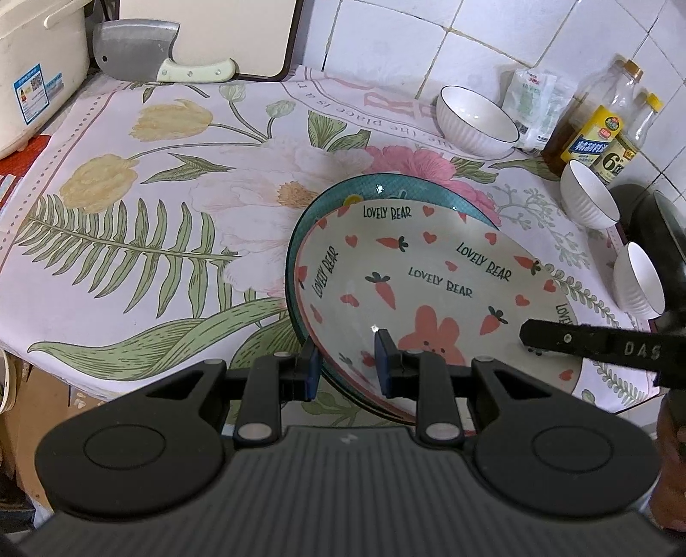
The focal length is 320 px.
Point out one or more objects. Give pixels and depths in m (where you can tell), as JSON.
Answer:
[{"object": "teal plate", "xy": [343, 193], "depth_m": 0.229}, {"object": "white cooker", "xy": [38, 72]}, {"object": "cleaver", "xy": [142, 53], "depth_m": 0.302}, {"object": "cutting board", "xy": [206, 30], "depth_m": 0.304}, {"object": "packet", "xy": [537, 107], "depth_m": 0.374}, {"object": "dark pan", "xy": [660, 223]}]

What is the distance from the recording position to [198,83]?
33.6 cm

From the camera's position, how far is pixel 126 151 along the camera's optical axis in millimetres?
265

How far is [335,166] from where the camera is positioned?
12.47 inches

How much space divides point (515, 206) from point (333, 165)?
236mm

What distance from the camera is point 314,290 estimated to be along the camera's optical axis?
174 millimetres

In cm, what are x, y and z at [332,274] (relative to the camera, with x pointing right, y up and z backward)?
(-0.8, -0.6, -19.2)

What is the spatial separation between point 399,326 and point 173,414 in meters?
0.150

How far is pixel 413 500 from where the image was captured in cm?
4.2

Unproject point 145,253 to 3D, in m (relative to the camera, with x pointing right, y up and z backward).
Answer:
(-0.162, 0.009, -0.223)

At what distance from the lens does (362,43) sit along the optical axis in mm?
375

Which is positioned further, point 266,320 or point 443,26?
point 443,26

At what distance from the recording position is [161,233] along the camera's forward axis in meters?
0.235

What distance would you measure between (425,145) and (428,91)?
0.435ft

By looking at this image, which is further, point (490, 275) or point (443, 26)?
point (443, 26)

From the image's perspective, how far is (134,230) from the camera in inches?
9.01

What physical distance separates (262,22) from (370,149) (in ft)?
0.720

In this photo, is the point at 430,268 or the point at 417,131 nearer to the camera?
the point at 430,268
